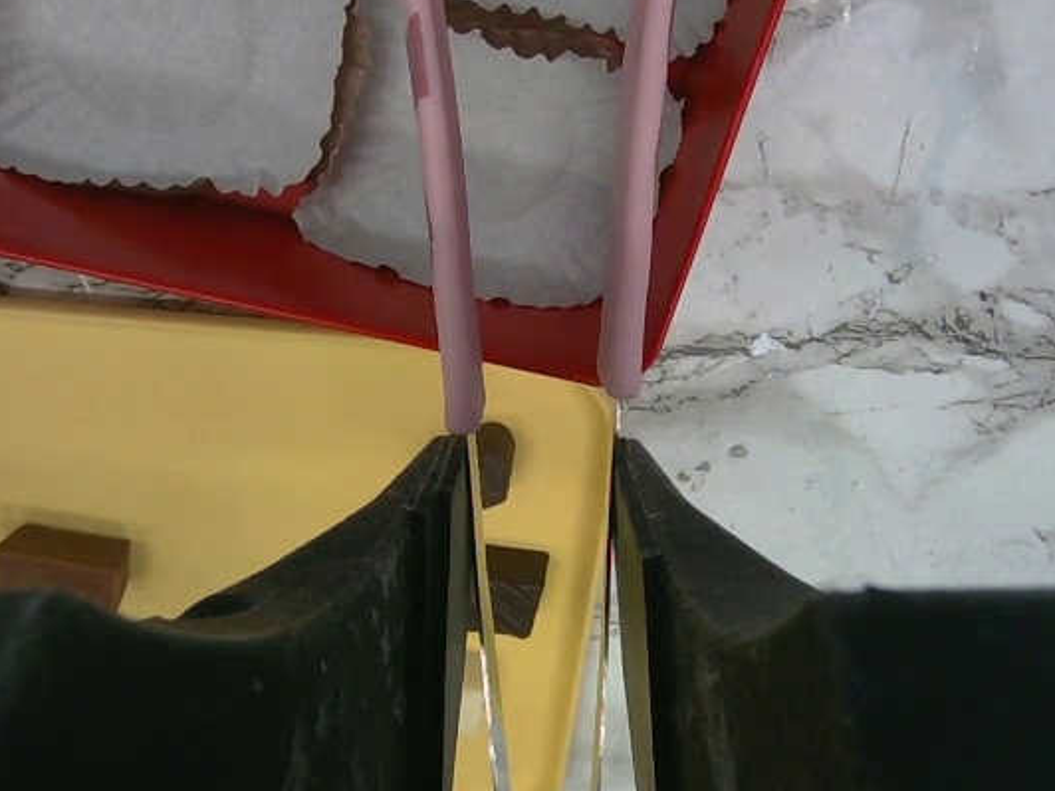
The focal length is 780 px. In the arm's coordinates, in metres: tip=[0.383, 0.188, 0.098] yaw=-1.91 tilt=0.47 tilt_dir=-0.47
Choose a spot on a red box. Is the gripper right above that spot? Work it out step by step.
Red box: at (233, 250)
Going straight down, the gripper lands at: (533, 314)
Error right in the picture: about -0.066 m
Error up in the picture: about 0.032 m
Picture right, in the arm's axes = (cos(yaw), sin(yaw)) = (cos(-1.91), sin(-1.91)) = (-0.333, -0.943)
Picture up, in the arm's axes = (-sin(yaw), cos(yaw)) = (0.943, -0.333)
Move = error right * picture right + error up * picture up = -0.066 * (-0.333, -0.943) + 0.032 * (0.943, -0.333) = (0.052, 0.052) m
Target = tip + move = (0.383, 0.188) + (0.052, 0.052) = (0.435, 0.240) m
Length of the move = sqrt(0.052^2 + 0.052^2) = 0.074 m
Lined up (within 0.02 m)? 0.074 >= 0.02, so no
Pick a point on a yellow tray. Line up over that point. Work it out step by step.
Yellow tray: at (211, 439)
Going straight down, the gripper lands at: (533, 314)
Error right in the picture: about -0.098 m
Error up in the picture: about -0.036 m
Picture right, in the arm's axes = (cos(yaw), sin(yaw)) = (cos(-1.91), sin(-1.91)) = (-0.333, -0.943)
Picture up, in the arm's axes = (-sin(yaw), cos(yaw)) = (0.943, -0.333)
Move = error right * picture right + error up * picture up = -0.098 * (-0.333, -0.943) + (-0.036) * (0.943, -0.333) = (-0.001, 0.104) m
Target = tip + move = (0.383, 0.188) + (-0.001, 0.104) = (0.382, 0.292) m
Length of the move = sqrt((-0.001)^2 + 0.104^2) = 0.104 m
Lined up to begin with (within 0.02 m)? 0.104 >= 0.02, so no
